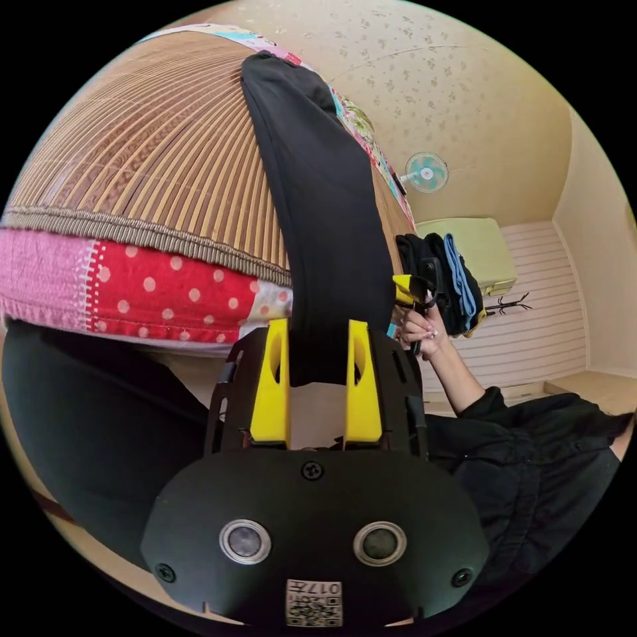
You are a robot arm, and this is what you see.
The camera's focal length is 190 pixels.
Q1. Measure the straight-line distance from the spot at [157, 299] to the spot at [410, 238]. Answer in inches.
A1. Best guess: 23.6 inches.

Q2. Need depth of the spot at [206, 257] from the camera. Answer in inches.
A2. I'd say 3.5 inches.

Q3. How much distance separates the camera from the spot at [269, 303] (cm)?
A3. Roughly 12.7 centimeters from the viewpoint.

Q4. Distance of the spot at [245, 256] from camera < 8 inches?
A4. yes

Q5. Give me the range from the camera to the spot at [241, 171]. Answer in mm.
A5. About 108 millimeters.

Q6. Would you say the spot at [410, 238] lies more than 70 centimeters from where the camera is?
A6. no

